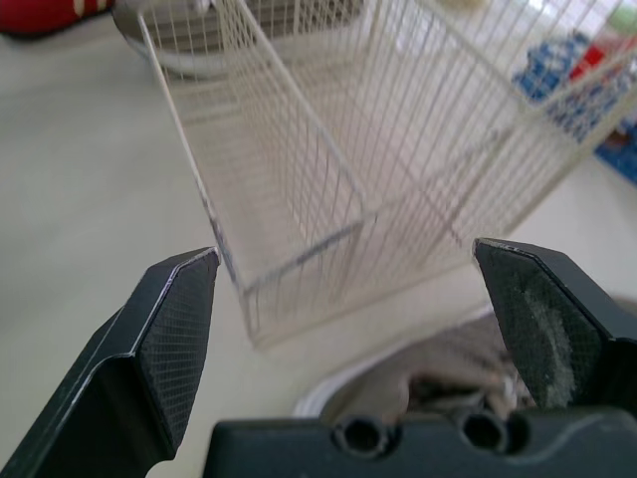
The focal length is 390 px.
Comparing point (207, 146) and point (183, 289), the smaller distance from the camera belongs to point (183, 289).
In the real scene, point (371, 132) and point (349, 120) are separated by 2.5 centimetres, point to point.
In this image, the depth of point (371, 329) is roughly 29.0 centimetres.
The distance from the camera to point (125, 326) is 6.4 centimetres.
In this image, the depth of point (180, 262) is roughly 8.2 centimetres.
The camera is separated from point (371, 132) by 39.0 centimetres.
Point (349, 120) sits 39.3 centimetres from the camera.
